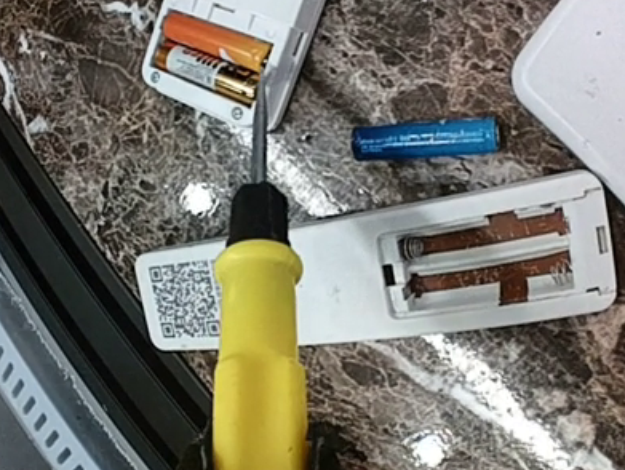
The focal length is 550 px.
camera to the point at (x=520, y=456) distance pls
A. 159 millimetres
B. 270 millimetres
A. 159 millimetres
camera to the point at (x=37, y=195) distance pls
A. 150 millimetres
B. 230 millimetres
B. 230 millimetres
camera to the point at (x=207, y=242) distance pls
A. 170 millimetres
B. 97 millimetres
A. 170 millimetres
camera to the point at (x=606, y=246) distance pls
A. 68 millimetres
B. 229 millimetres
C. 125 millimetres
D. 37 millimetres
C. 125 millimetres
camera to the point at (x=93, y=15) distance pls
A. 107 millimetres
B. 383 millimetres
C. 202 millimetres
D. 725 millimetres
C. 202 millimetres
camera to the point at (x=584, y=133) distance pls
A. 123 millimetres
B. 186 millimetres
A. 123 millimetres
